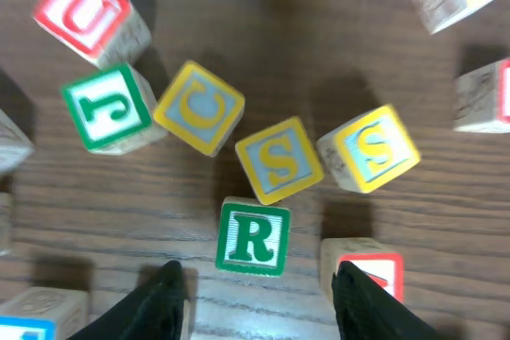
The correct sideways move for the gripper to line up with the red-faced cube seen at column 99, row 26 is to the left.
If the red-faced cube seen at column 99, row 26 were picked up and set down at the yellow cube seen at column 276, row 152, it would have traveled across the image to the right.
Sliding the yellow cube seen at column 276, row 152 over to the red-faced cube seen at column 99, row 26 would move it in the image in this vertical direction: up.
